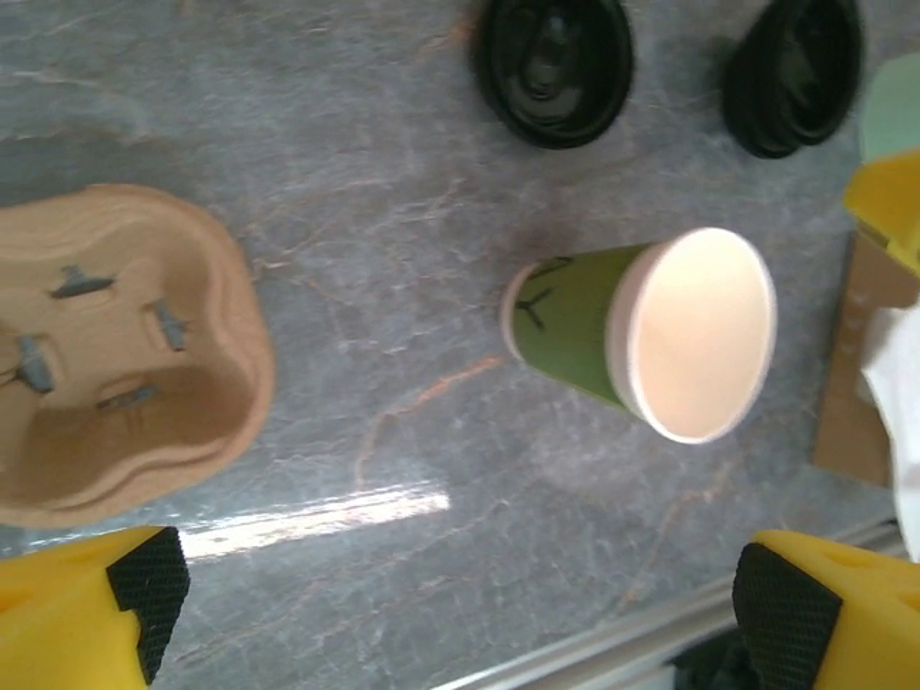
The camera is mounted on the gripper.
If you ran np.flipud on the photo, which side would the brown cup carrier appear on, right or left?
Left.
If a vertical line is drawn on the image halfway between the brown cup carrier and the black lid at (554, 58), is the black lid to its right or left?
Right.
